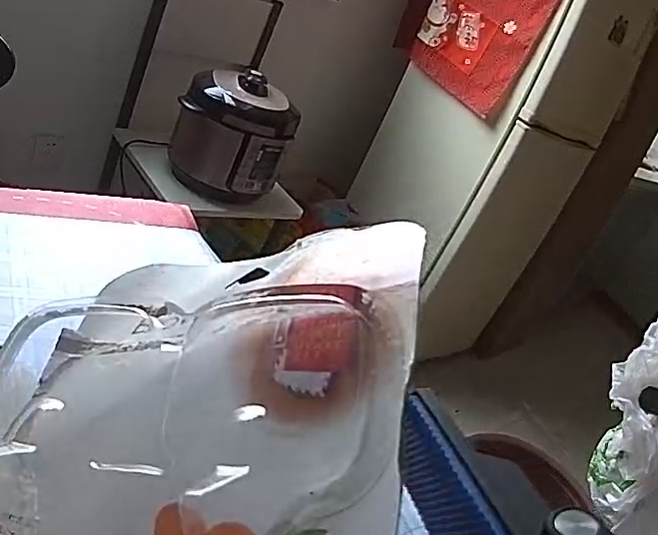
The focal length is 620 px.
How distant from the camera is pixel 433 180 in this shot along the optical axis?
1.751m

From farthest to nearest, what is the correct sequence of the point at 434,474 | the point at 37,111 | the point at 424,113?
the point at 424,113, the point at 37,111, the point at 434,474

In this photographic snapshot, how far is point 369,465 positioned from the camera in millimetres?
117

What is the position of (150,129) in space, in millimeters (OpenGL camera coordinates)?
(-476, 376, -1585)

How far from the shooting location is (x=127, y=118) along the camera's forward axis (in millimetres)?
1515

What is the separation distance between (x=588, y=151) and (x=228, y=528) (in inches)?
75.38

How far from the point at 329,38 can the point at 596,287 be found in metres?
2.321

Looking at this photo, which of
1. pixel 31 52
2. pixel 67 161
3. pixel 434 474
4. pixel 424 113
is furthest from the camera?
pixel 424 113

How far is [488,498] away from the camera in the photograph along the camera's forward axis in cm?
9.0

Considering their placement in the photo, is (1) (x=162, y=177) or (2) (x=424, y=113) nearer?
(1) (x=162, y=177)

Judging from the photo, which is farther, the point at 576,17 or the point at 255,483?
the point at 576,17

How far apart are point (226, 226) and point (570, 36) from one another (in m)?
1.093

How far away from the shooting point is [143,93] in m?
1.504

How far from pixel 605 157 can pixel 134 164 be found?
1462mm

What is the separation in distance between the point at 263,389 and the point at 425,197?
1.690 m

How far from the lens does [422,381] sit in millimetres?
1959

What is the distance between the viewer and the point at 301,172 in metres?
2.024

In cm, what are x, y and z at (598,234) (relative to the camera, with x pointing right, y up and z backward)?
(102.1, 11.1, -214.8)

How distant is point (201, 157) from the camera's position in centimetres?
133.9

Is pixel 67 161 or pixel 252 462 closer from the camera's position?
pixel 252 462

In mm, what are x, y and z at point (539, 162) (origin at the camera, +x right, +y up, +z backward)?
(603, 283, -1646)

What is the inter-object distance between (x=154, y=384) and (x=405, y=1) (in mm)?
1907

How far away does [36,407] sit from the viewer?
0.122 metres
